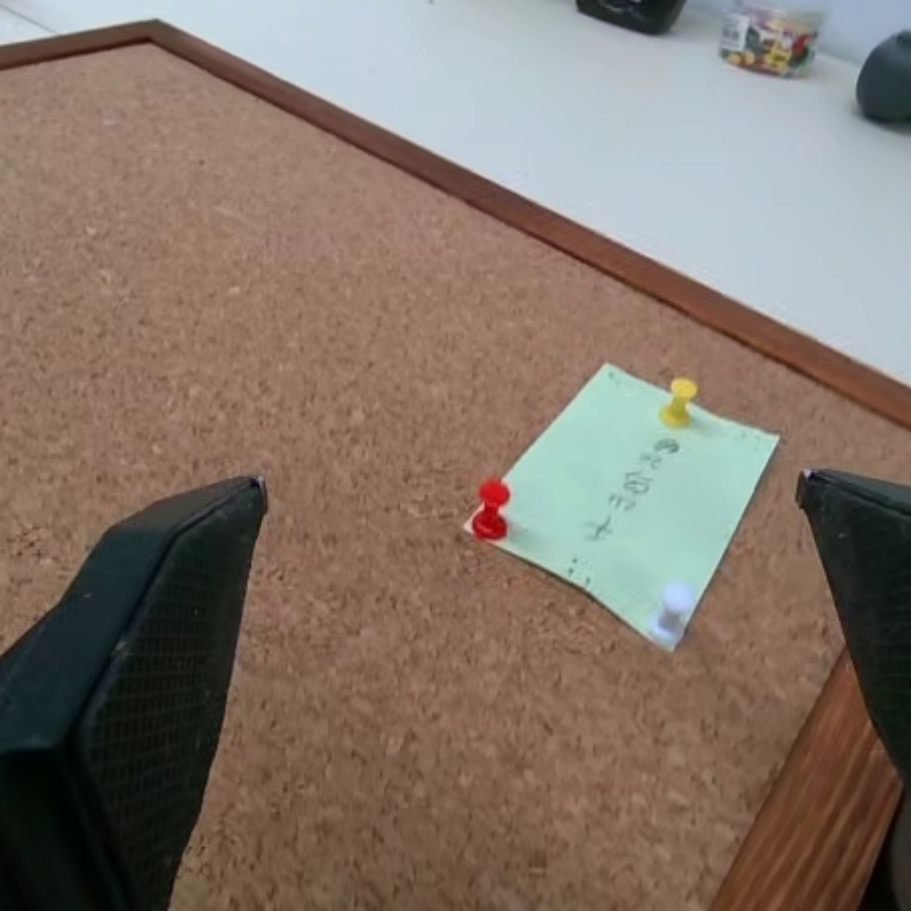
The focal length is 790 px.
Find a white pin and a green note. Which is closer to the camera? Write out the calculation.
White pin: at (680, 600), depth ≈ 15.2 cm
Green note: at (628, 503), depth ≈ 18.1 cm
Comparison: 15.2 < 18.1
Closer: white pin
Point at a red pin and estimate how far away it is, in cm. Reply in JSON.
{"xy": [489, 523], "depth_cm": 17.0}
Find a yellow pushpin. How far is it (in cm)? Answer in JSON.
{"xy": [676, 417], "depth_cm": 20.6}
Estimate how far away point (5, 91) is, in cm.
29.8
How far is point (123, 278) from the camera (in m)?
0.22
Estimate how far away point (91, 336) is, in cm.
20.1
